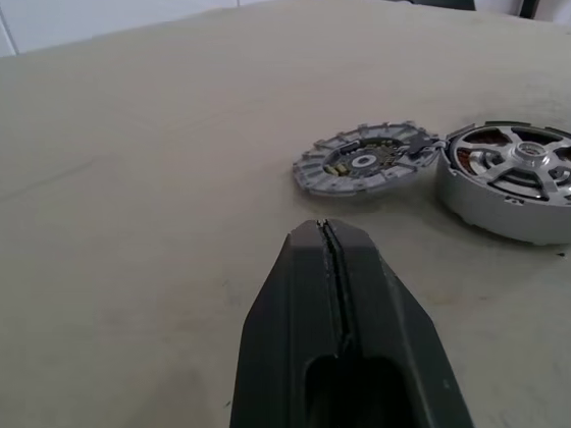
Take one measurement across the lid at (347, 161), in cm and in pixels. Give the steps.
True size ≈ 9.0 cm
Endpoints: (293, 170), (444, 146)
Size in pixels = √((444 − 293)² + (170 − 146)²) = 153 px
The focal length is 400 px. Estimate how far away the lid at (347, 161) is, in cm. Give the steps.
Distance = focal length × true size ÷ size in pixels = 400 × 9.0 ÷ 153 = 23.5 cm
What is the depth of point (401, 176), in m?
0.213
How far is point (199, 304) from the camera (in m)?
0.177
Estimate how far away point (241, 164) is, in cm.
27.1
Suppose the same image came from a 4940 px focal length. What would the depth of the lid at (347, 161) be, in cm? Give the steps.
Distance = focal length × true size ÷ size in pixels = 4940 × 9.0 ÷ 153 = 290.6 cm
